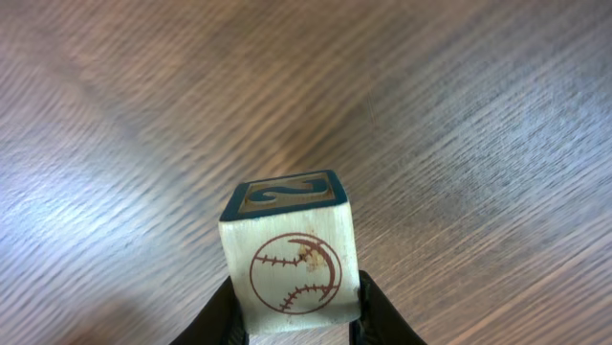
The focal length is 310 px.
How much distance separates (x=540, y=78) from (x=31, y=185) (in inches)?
7.61

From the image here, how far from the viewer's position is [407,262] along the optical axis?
5.31 inches

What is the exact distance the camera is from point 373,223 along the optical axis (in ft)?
0.42

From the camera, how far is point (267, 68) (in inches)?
4.21

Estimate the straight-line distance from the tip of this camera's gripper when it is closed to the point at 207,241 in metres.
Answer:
0.05

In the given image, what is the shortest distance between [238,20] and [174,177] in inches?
2.36

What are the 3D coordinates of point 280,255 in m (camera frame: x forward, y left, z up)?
(0.074, 0.005, -0.020)

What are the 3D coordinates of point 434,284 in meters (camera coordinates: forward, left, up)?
(0.140, -0.060, -0.051)

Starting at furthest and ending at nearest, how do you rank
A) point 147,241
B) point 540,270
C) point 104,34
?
point 540,270 → point 147,241 → point 104,34

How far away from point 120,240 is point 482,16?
0.517ft

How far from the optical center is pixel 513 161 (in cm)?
12.5

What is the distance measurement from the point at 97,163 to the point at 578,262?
0.21 meters

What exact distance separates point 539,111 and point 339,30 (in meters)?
0.09

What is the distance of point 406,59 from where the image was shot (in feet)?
0.36

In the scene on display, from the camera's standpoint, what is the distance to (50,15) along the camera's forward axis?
97 millimetres

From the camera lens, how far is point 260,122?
0.368 feet

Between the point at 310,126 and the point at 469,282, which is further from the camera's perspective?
the point at 469,282

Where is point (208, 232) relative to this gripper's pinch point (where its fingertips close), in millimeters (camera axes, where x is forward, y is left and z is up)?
(28, 37, 11)

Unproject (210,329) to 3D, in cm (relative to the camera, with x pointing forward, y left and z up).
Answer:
(6.0, 1.8, -3.1)

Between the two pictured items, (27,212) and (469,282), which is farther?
(469,282)

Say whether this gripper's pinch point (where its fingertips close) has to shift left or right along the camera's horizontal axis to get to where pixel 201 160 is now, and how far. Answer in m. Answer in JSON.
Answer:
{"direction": "left", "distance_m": 0.037}

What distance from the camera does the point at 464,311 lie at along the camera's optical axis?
5.74 inches

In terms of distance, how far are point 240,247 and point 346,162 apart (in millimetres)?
59

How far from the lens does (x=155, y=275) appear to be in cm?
12.7

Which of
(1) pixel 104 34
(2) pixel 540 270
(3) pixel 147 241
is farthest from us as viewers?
(2) pixel 540 270

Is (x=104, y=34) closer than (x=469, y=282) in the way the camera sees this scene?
Yes

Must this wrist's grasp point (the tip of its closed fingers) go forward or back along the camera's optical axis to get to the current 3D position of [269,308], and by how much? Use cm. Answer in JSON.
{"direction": "back", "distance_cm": 1.8}
